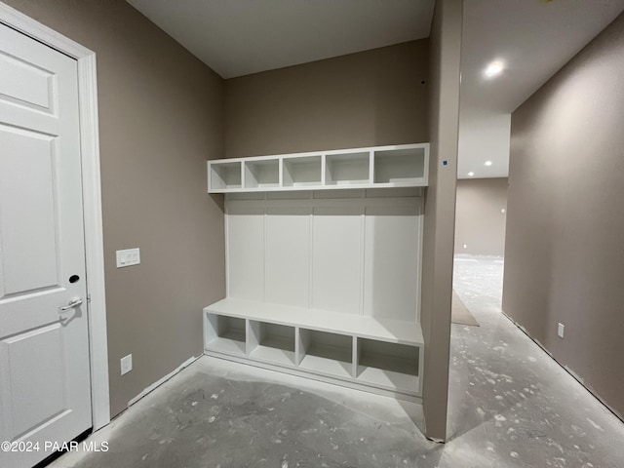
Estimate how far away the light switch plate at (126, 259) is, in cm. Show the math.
Endpoints: (115, 257), (140, 257)
Physical size: about 17.7 cm
Size in the image = 140 - 115 = 25 px
Focal length: about 260 px
Distance = focal length * physical size / size in the image = 260 * 17.7 / 25 = 184.1 cm
